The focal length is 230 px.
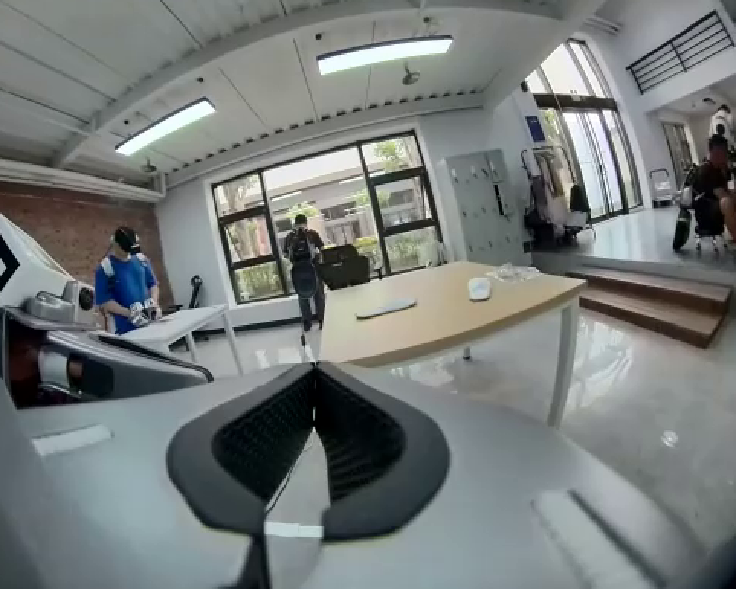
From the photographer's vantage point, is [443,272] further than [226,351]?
No

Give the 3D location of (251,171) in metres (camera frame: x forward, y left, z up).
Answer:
(2.948, 1.796, 1.907)

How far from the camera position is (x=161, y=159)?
2.005m

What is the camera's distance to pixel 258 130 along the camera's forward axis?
2.321m

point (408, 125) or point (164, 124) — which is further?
point (408, 125)

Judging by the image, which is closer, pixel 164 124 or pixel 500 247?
pixel 164 124

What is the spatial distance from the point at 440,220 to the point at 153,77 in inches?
148.23

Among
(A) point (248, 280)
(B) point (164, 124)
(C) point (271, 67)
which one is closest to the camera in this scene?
(B) point (164, 124)

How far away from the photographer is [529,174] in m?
2.867

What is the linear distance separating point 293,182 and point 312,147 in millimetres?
617

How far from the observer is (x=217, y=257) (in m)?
2.992

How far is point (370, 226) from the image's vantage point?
3375 mm

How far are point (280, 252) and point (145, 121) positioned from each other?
2.500m

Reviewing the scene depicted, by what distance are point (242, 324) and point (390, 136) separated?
3.747 m

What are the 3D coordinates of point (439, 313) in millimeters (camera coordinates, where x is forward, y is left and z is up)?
(837, -252, -71)

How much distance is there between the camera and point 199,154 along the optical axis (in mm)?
2333

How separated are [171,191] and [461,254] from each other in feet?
14.925

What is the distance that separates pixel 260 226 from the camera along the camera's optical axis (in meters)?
3.207

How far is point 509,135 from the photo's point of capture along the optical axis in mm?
2930

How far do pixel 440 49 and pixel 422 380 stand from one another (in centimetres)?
259.7

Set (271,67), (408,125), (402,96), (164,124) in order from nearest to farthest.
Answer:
(164,124) → (271,67) → (402,96) → (408,125)

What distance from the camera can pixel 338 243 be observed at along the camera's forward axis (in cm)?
340.2

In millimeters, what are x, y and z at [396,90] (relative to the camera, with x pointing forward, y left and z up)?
(2272, -489, 2538)
